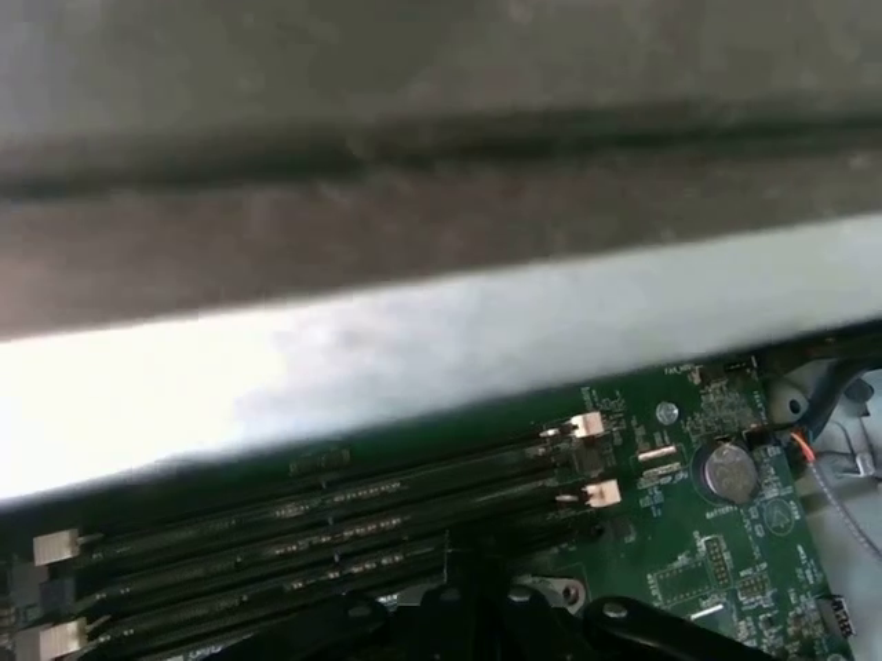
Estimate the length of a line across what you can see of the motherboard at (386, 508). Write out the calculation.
Real size ≈ 23.3 cm
Endpoints: (75, 508), (801, 508)
Apparent size = 801 - 75 = 726 px
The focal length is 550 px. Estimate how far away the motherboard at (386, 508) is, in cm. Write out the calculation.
Depth = focal length · real size / apparent size = 550 · 23.3 / 726 = 17.7 cm
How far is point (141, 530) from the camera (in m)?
0.144
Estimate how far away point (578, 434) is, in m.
0.175
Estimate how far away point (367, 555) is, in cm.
15.5
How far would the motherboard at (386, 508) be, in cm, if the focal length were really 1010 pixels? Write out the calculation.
Depth = focal length · real size / apparent size = 1010 · 23.3 / 726 = 32.4 cm
